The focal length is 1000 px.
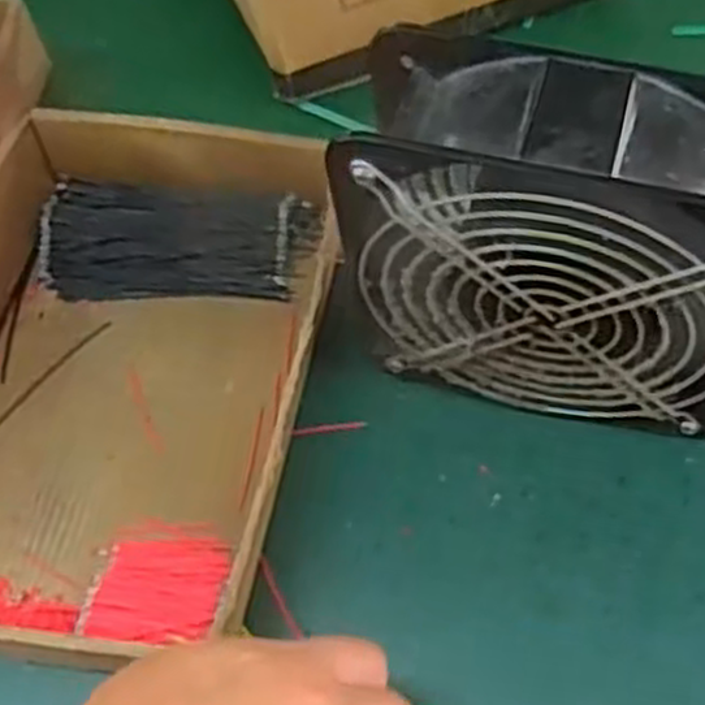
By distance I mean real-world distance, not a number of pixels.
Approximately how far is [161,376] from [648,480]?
0.684 feet

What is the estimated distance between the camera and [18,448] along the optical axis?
0.43 metres

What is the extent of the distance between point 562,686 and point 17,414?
249mm

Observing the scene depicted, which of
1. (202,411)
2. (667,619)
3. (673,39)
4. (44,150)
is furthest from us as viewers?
(673,39)

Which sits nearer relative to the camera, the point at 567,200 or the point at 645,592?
the point at 567,200

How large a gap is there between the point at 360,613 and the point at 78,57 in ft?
2.15

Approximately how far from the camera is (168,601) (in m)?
0.38

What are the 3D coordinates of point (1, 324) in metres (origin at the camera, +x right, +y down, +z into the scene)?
(-0.151, -0.012, 0.464)

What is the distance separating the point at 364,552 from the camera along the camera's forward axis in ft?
1.29

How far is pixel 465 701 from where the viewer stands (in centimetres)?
36.7

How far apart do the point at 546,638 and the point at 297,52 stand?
0.977ft

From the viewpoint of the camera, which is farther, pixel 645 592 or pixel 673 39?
pixel 673 39

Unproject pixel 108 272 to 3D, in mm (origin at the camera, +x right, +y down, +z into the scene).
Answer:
(-107, -35, 469)

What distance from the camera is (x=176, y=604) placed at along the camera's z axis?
1.242 ft

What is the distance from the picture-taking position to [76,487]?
1.386ft

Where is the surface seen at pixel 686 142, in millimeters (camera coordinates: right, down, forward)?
(103, -65, 301)

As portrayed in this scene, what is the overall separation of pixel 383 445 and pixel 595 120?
172 mm

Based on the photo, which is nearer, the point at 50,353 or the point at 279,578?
the point at 279,578

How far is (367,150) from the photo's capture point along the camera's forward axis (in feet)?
1.01

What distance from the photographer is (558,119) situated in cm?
29.7

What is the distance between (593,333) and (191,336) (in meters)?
0.18

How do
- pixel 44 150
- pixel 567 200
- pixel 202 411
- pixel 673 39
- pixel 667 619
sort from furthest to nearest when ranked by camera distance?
pixel 673 39
pixel 44 150
pixel 202 411
pixel 667 619
pixel 567 200

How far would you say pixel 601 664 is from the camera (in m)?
0.36
